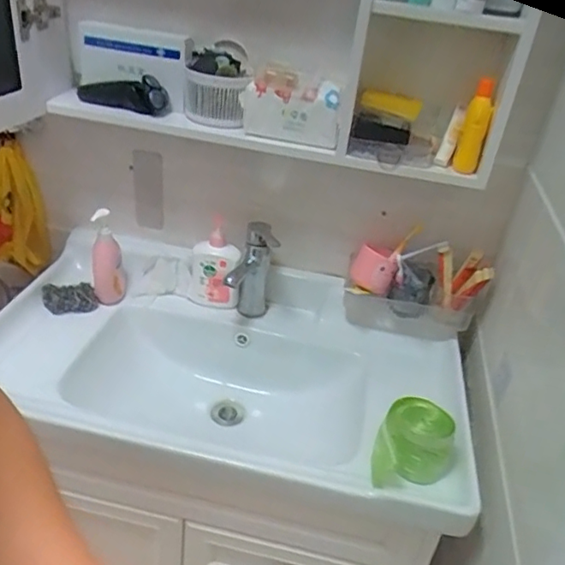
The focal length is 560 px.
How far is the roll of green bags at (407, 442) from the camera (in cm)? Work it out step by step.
Edge pixels: (412, 396), (412, 483)
Physical span ≈ 12.6 cm
Span in pixels = 483 − 396 = 87 px
Depth = focal length × physical span ÷ span in pixels = 560 × 12.6 ÷ 87 = 81.1 cm
